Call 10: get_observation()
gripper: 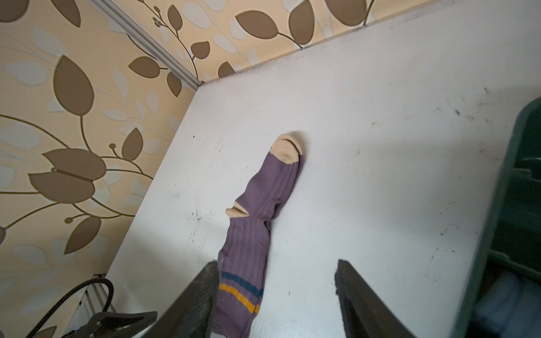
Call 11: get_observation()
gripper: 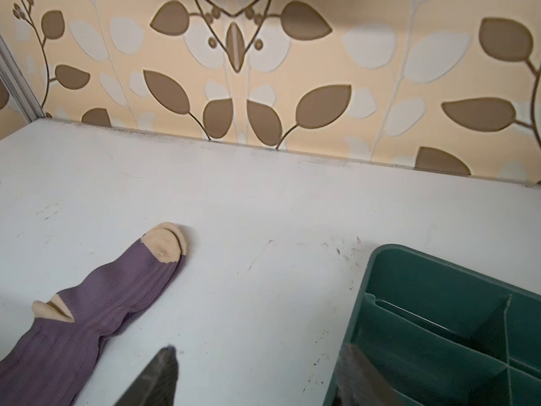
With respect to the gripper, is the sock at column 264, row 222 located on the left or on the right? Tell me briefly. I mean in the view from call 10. My answer: left.
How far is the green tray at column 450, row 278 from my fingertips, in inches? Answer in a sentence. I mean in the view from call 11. Distance is 10.0 inches.
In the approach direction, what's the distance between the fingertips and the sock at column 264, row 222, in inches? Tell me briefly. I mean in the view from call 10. Roughly 7.3 inches.
